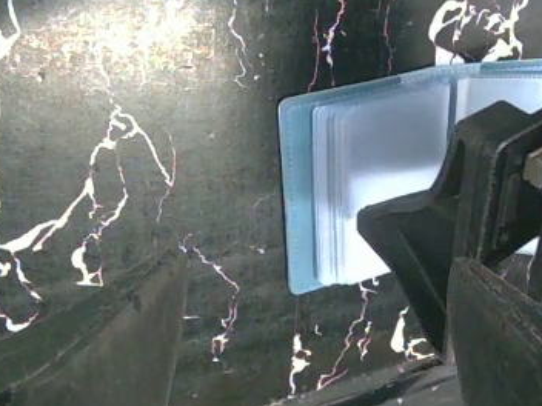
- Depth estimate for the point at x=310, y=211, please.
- 12.0in
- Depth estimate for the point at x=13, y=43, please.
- 9.0in
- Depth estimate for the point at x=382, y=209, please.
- 10.5in
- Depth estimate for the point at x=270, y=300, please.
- 13.0in
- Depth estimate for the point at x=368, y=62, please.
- 11.3in
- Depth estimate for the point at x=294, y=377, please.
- 14.3in
